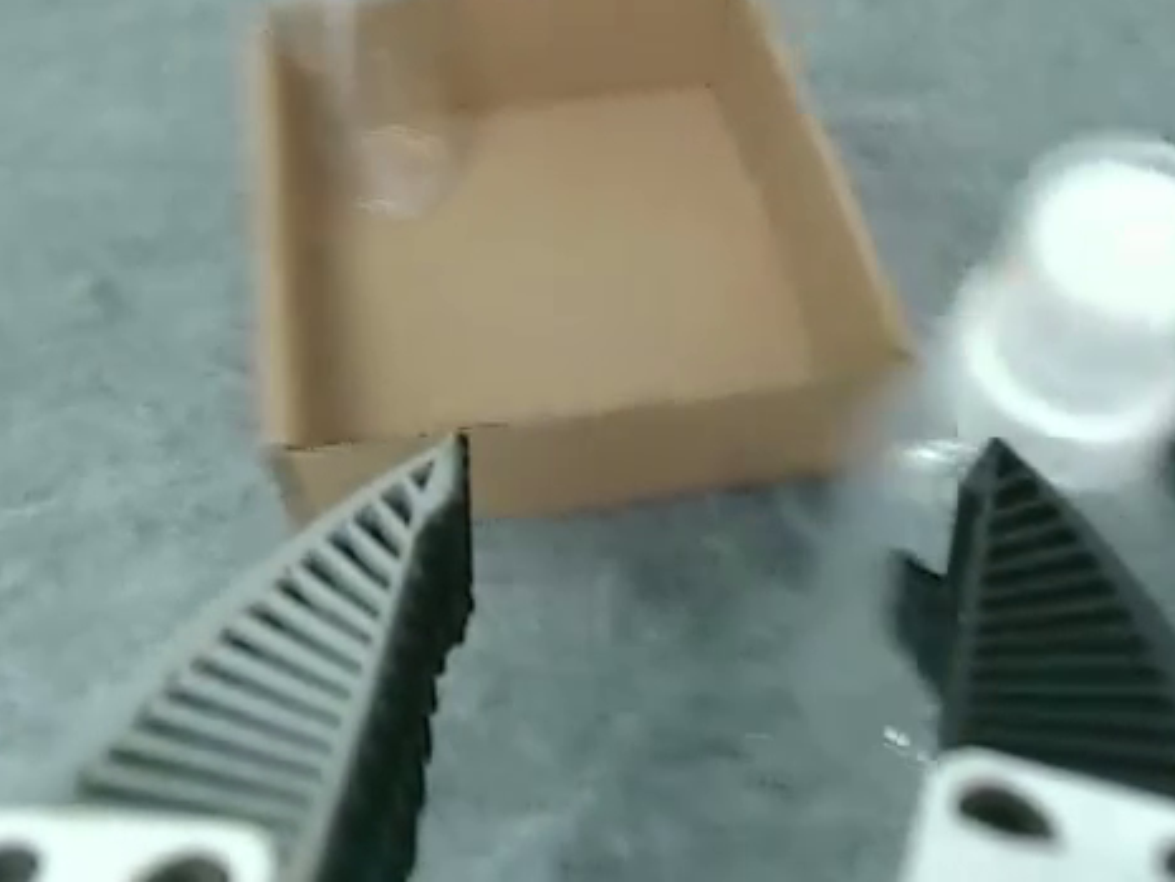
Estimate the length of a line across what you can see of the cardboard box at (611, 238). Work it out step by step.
Actual size ~ 14.6 cm
Edge pixels: (260, 275), (856, 213)
Size in pixels = sqrt((856 - 260)**2 + (275 - 213)**2) = 599 px
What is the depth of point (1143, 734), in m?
0.081
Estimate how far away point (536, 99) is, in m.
0.358
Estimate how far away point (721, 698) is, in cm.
25.6
